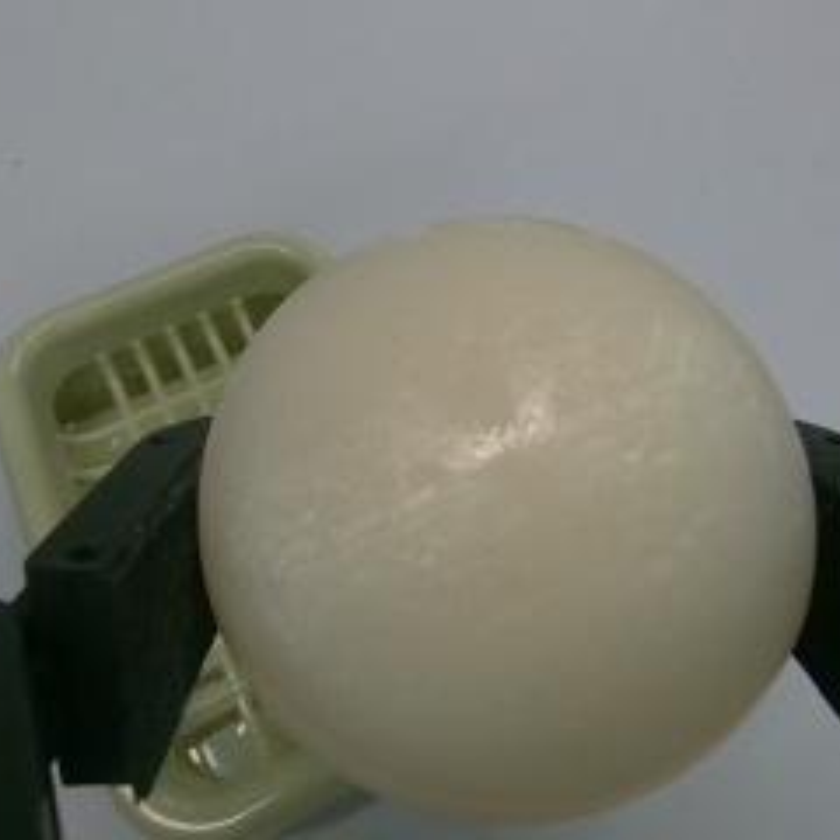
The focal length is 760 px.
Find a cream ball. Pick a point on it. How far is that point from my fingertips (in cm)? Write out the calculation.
Where the fingertips would meet: pixel (471, 470), depth ~ 11.4 cm
Cream ball: pixel (505, 491), depth ~ 6.4 cm
Forward = object depth - fingertip depth = 6.4 - 11.4 = -5.0 cm
Right of the fingertips ~ -0.1 cm
Down from the fingertips ~ -0.1 cm
Total distance = sqrt(forward**2 + right**2 + down**2) = sqrt((-5.0)**2 + (-0.1)**2 + (-0.1)**2) = 5.0 cm
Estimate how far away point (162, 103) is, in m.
0.25
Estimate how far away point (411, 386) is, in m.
0.07
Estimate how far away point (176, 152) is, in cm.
24.2
